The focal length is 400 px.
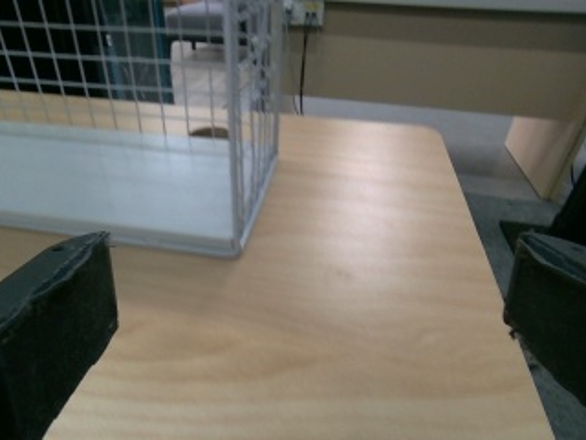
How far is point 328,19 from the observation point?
1.44m

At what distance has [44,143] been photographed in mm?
363

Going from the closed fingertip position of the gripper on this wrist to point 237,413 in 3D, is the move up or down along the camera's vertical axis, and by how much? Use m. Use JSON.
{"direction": "down", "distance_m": 0.082}

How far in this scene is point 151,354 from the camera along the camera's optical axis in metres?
0.20

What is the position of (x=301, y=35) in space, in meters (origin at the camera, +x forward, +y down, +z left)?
(1.477, -0.684, -0.029)

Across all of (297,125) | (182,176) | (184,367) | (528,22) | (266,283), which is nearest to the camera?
(184,367)

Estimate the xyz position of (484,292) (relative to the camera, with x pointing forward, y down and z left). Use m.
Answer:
(0.259, 0.046, -0.122)

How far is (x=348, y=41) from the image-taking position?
1.47m

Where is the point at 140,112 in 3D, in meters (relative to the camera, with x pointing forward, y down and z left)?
(0.472, -0.130, 0.185)

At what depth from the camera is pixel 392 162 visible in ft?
1.33

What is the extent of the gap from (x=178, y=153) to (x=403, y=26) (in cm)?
132.0

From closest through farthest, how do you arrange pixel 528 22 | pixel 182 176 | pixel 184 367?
pixel 184 367 → pixel 182 176 → pixel 528 22

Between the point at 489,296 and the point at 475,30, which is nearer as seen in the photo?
the point at 489,296

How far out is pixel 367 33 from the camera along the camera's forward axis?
1.44 m

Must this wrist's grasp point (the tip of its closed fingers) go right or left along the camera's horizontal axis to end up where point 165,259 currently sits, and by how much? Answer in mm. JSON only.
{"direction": "left", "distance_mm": 90}

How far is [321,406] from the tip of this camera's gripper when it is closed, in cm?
11.0

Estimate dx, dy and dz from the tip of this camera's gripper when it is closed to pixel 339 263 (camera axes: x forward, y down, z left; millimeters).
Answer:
(161, 23, -28)

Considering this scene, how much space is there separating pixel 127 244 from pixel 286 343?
13.5 centimetres

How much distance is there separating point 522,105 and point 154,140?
5.007 ft

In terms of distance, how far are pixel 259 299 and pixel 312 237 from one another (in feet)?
0.24

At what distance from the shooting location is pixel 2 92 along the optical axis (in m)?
0.52

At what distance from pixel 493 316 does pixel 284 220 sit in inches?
6.12

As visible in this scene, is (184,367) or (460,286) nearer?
(184,367)

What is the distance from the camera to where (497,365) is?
21.3 cm

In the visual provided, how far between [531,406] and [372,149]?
288 millimetres

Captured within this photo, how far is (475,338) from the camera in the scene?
0.23 metres

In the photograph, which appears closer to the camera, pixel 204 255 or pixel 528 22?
pixel 204 255
